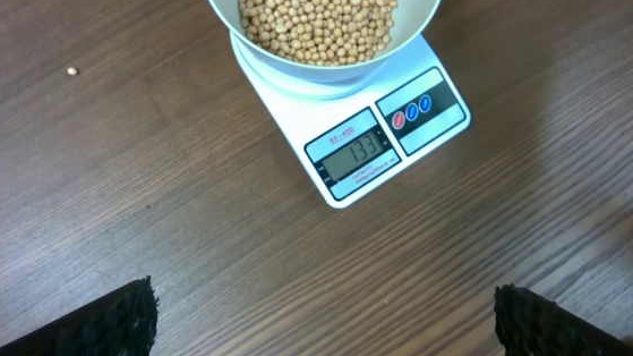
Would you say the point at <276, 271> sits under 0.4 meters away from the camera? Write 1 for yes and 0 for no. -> 1
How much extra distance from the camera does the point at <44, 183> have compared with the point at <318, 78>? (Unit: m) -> 0.050 meters
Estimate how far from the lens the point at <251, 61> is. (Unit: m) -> 0.296 meters
